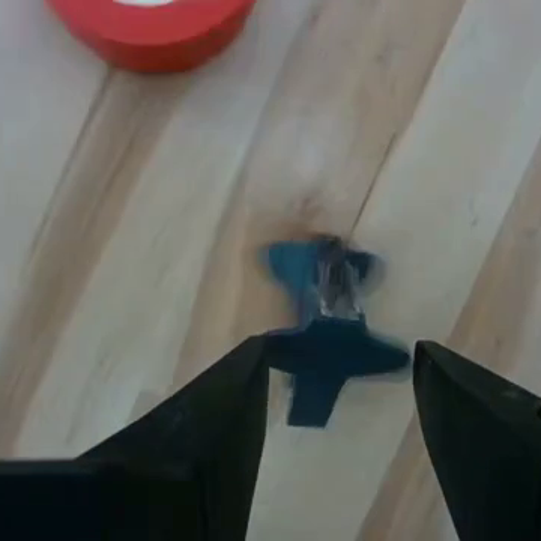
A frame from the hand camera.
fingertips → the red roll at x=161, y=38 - 8.6 cm
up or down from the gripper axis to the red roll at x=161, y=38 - up
